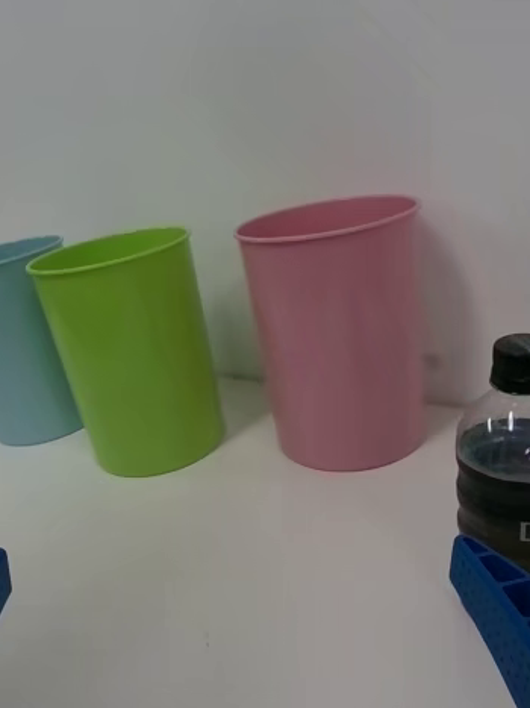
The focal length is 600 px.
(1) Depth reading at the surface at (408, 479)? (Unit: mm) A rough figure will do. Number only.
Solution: 525
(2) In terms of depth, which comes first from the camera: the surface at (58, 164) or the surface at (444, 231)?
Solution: surface at (444, 231)
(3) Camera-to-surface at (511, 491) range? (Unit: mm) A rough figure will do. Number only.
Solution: 315
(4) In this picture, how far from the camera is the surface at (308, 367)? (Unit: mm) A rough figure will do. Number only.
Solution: 524
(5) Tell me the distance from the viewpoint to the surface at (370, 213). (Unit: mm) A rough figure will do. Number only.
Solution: 589
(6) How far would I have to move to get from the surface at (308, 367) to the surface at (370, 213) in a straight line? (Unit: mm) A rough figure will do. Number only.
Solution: 173
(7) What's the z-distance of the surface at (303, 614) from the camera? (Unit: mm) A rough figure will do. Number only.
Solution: 397
